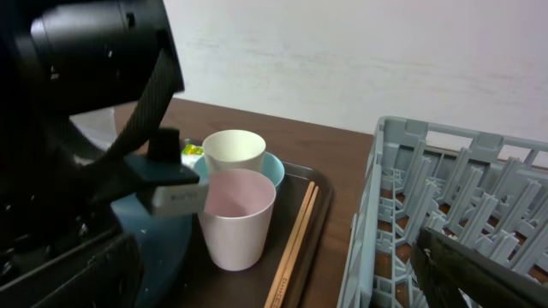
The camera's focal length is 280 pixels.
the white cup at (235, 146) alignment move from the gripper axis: 4.8 cm to the left, 7.0 cm down.
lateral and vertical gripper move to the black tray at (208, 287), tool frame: 6.1 cm to the left, 15.6 cm down.
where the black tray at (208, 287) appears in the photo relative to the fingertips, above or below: Below.
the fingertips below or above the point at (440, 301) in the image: Above.
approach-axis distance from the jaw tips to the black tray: 11.6 cm.
